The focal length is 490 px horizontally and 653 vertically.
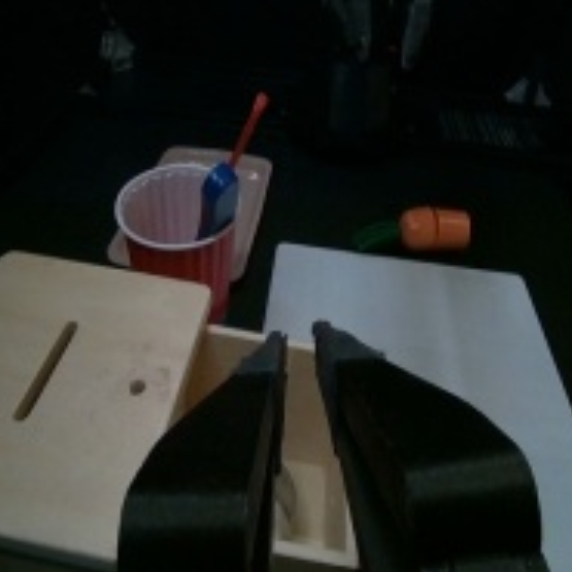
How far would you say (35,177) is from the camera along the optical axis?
1.989 feet

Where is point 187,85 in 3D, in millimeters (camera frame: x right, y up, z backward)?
(-162, 247, -790)

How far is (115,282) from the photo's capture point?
0.305m

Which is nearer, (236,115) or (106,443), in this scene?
(106,443)

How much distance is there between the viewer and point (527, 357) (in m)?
0.441

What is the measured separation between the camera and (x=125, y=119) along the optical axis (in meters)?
0.707

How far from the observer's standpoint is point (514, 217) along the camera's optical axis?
592mm

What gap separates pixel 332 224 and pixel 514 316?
21.0cm

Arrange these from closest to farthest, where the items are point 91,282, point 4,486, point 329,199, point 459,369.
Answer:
point 4,486
point 91,282
point 459,369
point 329,199

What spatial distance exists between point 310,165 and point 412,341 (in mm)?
272

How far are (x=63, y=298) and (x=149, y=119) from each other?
1.515ft

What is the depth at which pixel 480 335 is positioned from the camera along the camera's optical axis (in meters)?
0.455

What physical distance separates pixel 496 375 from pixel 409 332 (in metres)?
0.080

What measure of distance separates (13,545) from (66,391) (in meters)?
0.062

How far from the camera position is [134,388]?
0.259 meters

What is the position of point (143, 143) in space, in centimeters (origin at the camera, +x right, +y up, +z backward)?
(-19.6, 14.8, -66.9)

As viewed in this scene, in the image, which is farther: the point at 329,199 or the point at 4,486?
the point at 329,199

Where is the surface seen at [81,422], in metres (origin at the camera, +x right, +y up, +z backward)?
(-0.100, -0.050, -0.240)

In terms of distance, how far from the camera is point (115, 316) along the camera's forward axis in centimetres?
28.6

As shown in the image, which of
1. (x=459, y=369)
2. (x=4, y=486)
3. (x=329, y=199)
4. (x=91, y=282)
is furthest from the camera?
(x=329, y=199)

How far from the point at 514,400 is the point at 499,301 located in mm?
101

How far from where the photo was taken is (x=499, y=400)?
408 mm

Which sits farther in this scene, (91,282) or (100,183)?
(100,183)
